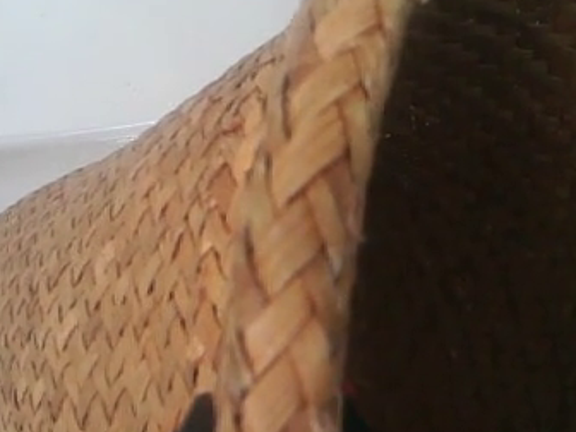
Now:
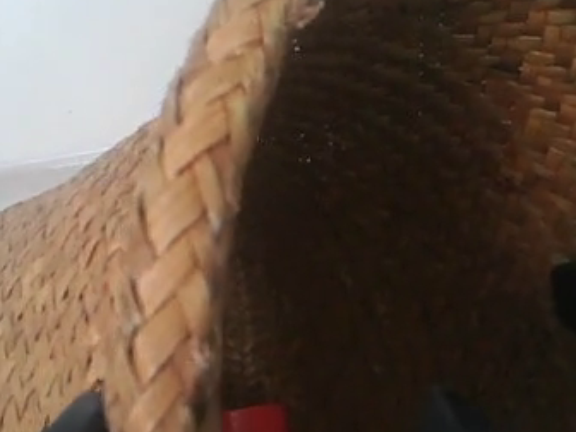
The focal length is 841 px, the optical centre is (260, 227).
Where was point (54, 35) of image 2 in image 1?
[108, 3]
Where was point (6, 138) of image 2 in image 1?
[61, 106]
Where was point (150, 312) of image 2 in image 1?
moved
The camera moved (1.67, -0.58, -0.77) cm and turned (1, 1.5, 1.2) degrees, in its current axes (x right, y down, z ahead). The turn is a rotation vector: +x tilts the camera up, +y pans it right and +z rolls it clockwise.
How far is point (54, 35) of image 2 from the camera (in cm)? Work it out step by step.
Same point in image 1: (108, 3)
Lens distortion: small
Corrected for the turn = (108, 3) rotated by (-1, -1.5, -1.2) degrees = (81, 21)
Shift in x = 81 - 54 = 27 px
Pixels from centre = 81 - 260 = -179 px
Depth = (focal length * move right - pixels from centre * move ahead) / shift = (841 * 1.67 - (-179) * (-0.77)) / 27 = (1404.47 - 137.83) / 27 = 1266.64 / 27 = 46.9 cm
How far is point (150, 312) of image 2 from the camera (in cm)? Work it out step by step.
Same point in image 1: it moved, so can't triangulate
Depth by eye ≈ 9.0 cm
